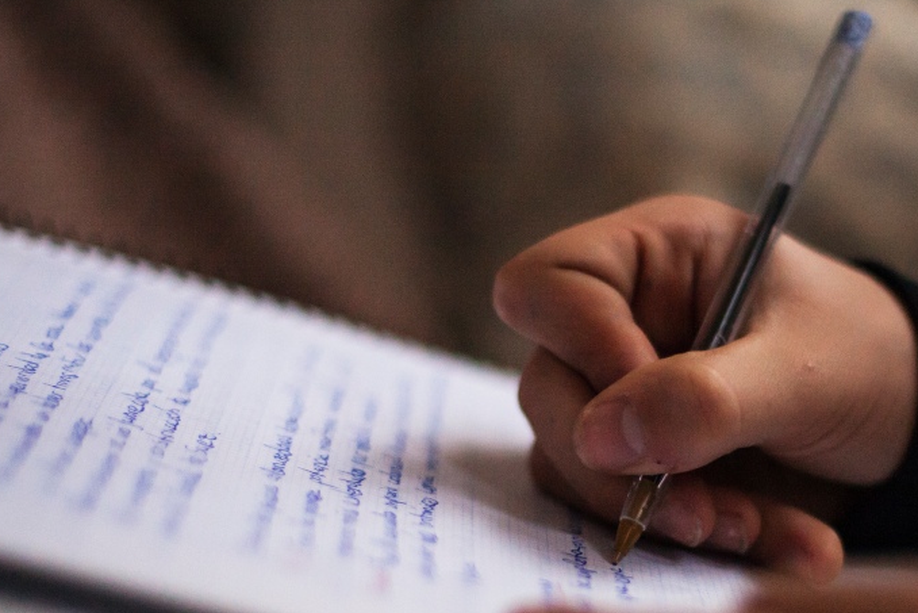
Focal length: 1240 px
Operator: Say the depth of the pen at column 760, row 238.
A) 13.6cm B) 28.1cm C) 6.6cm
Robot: B)
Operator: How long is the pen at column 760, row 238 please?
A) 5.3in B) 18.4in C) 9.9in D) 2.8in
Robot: A)
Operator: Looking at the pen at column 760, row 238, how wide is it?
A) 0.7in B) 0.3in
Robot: B)
